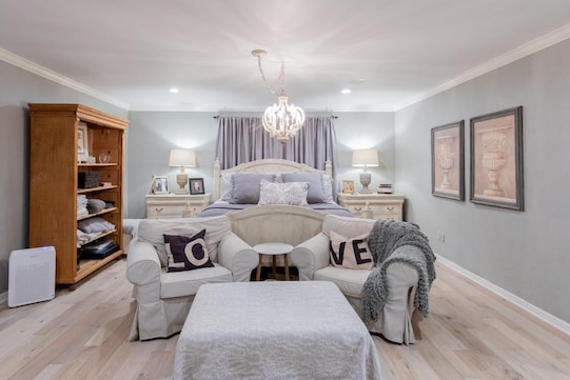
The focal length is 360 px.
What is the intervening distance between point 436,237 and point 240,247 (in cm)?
311

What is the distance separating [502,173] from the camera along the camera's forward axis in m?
3.52

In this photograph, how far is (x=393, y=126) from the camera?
623cm

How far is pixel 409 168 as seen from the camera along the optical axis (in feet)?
18.7

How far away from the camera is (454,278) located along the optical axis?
412cm

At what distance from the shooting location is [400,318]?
2601 millimetres

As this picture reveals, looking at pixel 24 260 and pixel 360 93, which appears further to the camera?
pixel 360 93

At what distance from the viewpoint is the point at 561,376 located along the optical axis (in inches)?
86.7

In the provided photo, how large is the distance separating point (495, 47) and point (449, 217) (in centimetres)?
210

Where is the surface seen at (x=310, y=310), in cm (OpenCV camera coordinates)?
(14, 68, 207)

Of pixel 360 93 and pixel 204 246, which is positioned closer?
pixel 204 246

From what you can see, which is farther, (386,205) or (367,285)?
(386,205)

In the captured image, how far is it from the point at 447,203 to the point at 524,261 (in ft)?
4.52

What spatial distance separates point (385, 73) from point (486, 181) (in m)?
1.56

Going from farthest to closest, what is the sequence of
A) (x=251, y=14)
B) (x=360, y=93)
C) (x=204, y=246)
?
(x=360, y=93) > (x=204, y=246) > (x=251, y=14)

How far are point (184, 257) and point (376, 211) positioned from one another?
138 inches

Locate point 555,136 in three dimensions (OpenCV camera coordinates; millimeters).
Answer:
(2153, -430, 2915)

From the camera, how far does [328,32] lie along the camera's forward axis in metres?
2.77

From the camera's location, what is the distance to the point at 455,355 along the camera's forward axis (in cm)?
245

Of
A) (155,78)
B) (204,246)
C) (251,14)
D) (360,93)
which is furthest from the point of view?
(360,93)

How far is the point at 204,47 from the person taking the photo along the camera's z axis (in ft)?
10.2

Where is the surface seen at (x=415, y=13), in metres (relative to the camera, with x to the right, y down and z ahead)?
(0.89, -1.20, 2.45)

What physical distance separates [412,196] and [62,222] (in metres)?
4.67
